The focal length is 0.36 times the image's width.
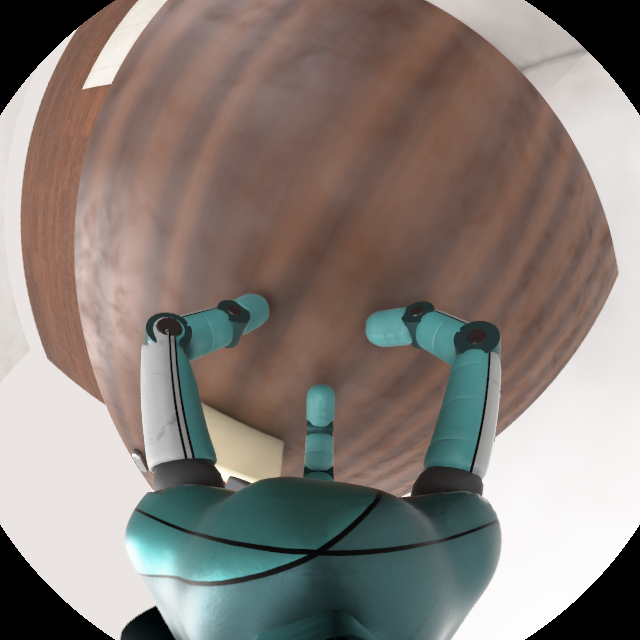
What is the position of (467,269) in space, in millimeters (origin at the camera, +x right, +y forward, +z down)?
(93, 121, -32)

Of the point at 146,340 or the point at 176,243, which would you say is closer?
the point at 146,340

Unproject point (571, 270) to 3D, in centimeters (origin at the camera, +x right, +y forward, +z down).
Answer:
(23.1, 11.4, -4.5)

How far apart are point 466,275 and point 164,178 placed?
0.631 ft

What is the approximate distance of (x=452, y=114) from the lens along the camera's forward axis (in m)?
0.07

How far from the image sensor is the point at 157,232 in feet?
0.35

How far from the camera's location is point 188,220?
0.349 feet

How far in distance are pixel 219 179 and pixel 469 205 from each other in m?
0.14

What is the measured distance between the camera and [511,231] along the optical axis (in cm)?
10.6

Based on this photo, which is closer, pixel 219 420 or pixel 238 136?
pixel 238 136

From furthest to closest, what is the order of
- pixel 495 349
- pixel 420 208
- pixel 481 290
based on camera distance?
pixel 481 290 → pixel 420 208 → pixel 495 349

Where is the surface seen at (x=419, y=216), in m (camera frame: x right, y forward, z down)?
(0.054, 0.107, -0.056)

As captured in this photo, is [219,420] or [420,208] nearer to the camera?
[420,208]

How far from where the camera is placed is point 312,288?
12.9 cm

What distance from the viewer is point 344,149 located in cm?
9.1

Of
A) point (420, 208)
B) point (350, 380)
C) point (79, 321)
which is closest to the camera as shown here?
point (420, 208)

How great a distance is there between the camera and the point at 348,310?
136 mm

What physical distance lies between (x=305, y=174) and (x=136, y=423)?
0.35 meters

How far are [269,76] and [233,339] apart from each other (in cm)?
13.9

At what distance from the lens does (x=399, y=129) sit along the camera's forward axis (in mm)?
83

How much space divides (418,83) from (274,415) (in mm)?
261

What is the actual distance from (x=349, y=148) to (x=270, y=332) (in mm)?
116

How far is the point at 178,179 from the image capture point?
94 millimetres
